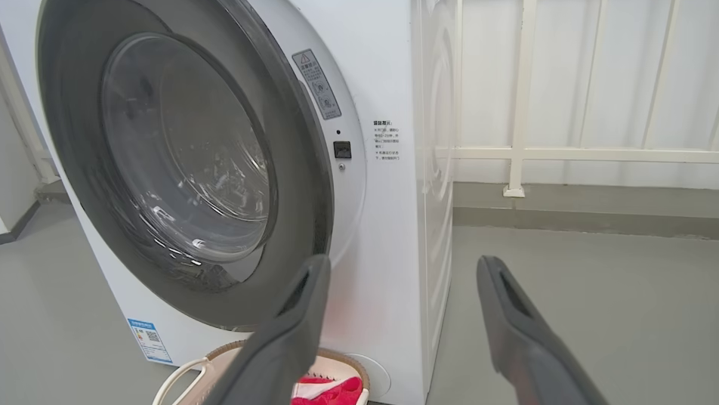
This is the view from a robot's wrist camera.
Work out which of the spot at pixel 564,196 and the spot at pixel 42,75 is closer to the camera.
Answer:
The spot at pixel 42,75 is closer to the camera.
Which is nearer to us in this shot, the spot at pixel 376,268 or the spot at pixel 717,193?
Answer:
The spot at pixel 376,268 is nearer.
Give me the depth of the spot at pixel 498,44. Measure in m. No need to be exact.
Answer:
Roughly 1.3 metres.
